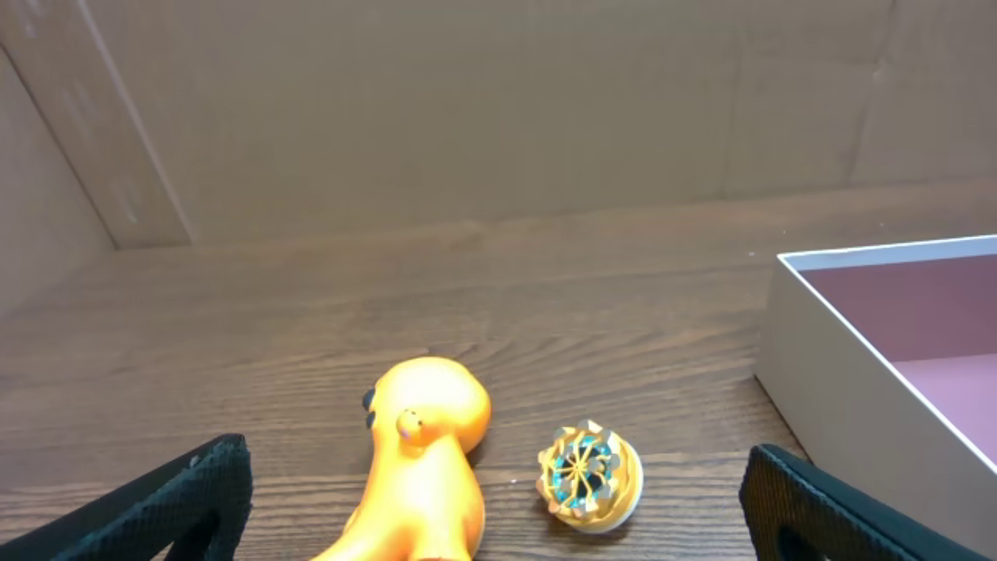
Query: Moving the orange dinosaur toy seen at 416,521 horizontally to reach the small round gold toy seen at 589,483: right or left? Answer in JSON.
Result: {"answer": "right"}
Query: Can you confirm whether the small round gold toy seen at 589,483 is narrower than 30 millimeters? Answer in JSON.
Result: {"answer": false}
